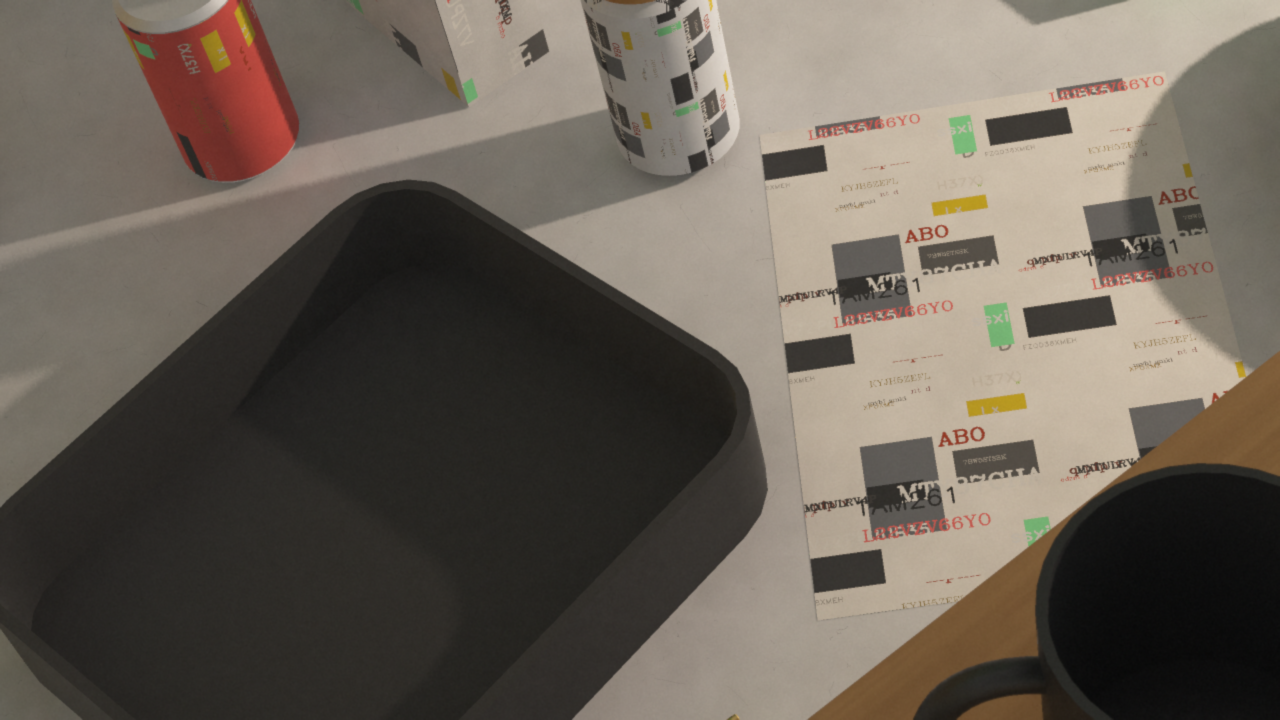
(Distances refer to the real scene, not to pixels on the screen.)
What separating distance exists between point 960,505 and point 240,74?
17.17 inches

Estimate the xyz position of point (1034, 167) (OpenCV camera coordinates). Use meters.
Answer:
(0.198, -0.097, 1.219)

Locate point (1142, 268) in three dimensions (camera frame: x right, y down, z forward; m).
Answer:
(0.242, -0.044, 1.169)

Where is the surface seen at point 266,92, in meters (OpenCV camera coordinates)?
(-0.196, -0.140, 1.272)

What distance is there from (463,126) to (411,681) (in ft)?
1.12

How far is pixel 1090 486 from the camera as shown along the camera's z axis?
1.10 m

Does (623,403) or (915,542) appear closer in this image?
(915,542)

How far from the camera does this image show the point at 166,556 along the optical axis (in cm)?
115.8

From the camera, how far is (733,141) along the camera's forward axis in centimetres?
125.4

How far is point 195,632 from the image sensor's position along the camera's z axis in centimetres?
112.9

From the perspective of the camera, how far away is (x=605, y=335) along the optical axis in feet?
3.83

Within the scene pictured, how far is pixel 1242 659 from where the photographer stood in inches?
27.94

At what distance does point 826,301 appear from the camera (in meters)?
1.19

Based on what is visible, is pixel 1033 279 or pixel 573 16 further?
pixel 573 16

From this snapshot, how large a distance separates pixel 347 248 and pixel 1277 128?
0.47 meters

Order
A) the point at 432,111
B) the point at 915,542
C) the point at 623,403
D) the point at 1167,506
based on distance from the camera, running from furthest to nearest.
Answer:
the point at 432,111 > the point at 623,403 > the point at 915,542 > the point at 1167,506

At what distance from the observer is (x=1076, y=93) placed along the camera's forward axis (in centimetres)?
124.4

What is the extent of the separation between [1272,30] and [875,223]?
0.23 m

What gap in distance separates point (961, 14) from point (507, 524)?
383 mm

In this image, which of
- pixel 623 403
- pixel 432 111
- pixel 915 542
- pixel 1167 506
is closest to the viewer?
pixel 1167 506

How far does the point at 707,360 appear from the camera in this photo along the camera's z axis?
1.10m

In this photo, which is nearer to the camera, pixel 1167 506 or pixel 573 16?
pixel 1167 506

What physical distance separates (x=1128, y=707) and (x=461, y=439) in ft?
1.70
